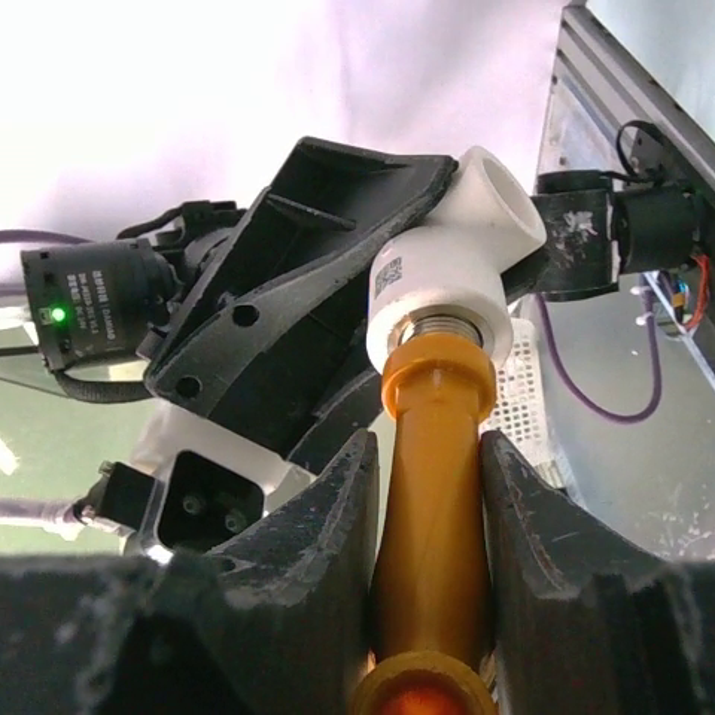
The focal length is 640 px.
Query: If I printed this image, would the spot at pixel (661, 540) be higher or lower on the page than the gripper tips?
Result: Lower.
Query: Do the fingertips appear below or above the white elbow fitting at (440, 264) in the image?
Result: Below.
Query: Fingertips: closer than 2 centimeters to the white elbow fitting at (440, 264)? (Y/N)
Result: N.
